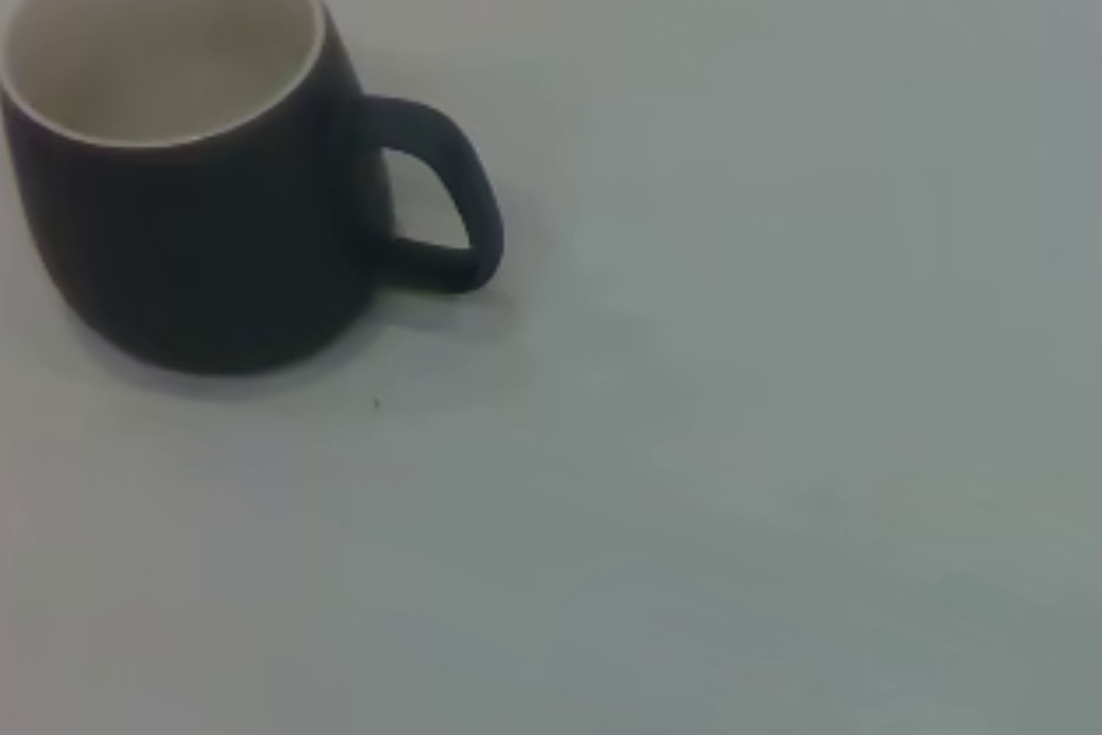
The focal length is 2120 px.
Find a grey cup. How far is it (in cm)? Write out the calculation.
Position in the image: (190, 155)
Edge pixels: (30, 224), (360, 89)
Span in the image = √((360 - 30)² + (224 - 89)²) = 357 px
Physical span ≈ 9.2 cm
Distance = focal length × physical span / span in the image = 2120 × 9.2 / 357 = 54.6 cm
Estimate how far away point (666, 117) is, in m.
0.646
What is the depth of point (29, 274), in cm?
61.0
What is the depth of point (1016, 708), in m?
0.539
